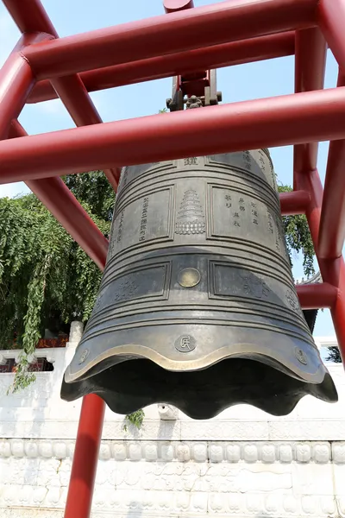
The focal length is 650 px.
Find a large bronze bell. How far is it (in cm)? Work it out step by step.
Location: (198, 294)
Opposite edges: (196, 416), (201, 157)
Apparent size = √((201 − 196)² + (416 − 157)²) = 259 px
True size ≈ 150.4 cm
Depth = focal length × true size ÷ apparent size = 650 × 150.4 ÷ 259 = 377.5 cm
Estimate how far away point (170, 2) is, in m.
4.04
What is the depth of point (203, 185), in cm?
398.1
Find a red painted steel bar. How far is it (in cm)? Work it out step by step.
Location: (177, 65)
Opposite edges: (29, 96), (293, 41)
Apparent size = √((293 − 29)² + (96 − 41)²) = 270 px
True size ≈ 183.2 cm
Depth = focal length × true size ÷ apparent size = 650 × 183.2 ÷ 270 = 441.0 cm
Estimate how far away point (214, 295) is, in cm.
347.1
